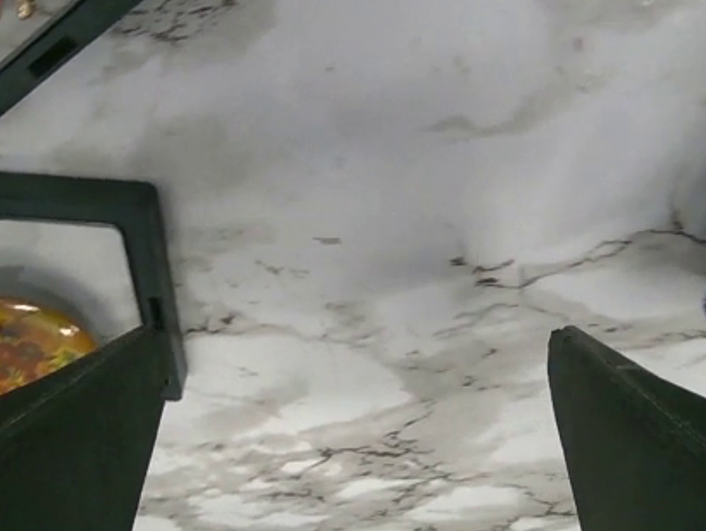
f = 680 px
Prompt: Which of the point at (589, 261) or the point at (474, 526) is the shorter distance from the camera?
Response: the point at (589, 261)

Prompt: How far from the point at (474, 526) is the point at (326, 349)? No need to be exact. Write numbers in words.
Response: one hundred nine millimetres

Prompt: dist the point at (178, 311) to the point at (670, 528)? No need to be exact. Write numbers in words.
Response: one hundred thirty-seven millimetres

